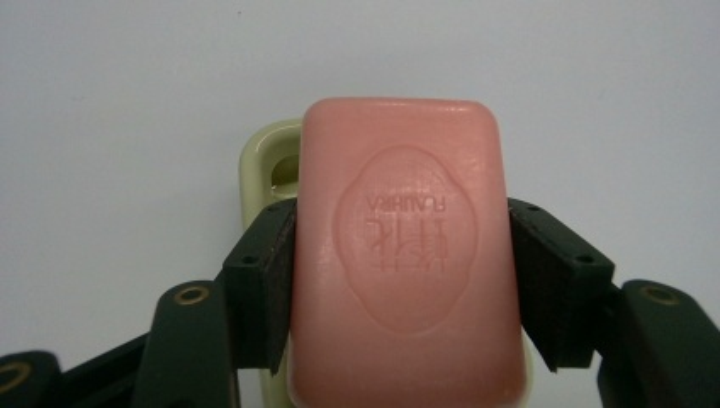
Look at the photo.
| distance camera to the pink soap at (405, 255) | 80 millimetres |
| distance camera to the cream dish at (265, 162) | 146 millimetres |
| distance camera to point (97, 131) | 180 millimetres |
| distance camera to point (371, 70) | 203 millimetres |
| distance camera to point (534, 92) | 201 millimetres |
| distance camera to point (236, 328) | 69 millimetres |
